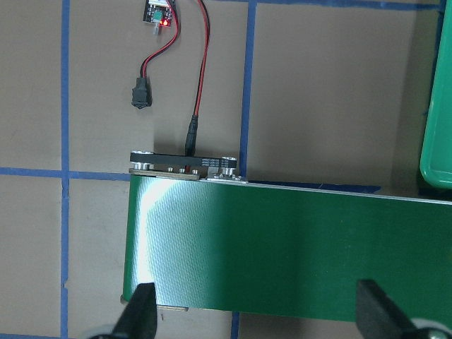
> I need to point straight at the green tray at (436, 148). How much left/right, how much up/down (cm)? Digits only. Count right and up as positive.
[25.9, 5.6]
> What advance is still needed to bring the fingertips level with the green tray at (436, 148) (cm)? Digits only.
27.7
